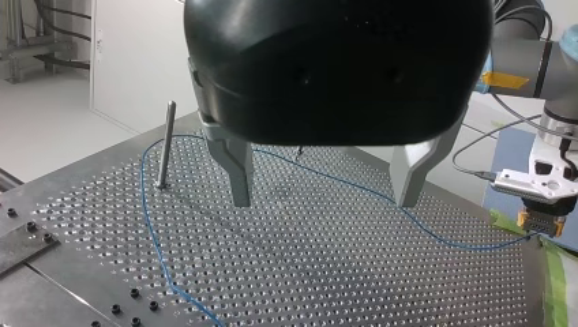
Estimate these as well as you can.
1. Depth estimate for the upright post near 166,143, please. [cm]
around 65 cm
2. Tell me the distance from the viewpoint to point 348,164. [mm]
around 961 mm
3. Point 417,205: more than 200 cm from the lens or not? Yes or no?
no
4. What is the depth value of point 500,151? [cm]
around 122 cm
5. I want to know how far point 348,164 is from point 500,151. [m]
around 0.55 m
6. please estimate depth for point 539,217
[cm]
around 66 cm
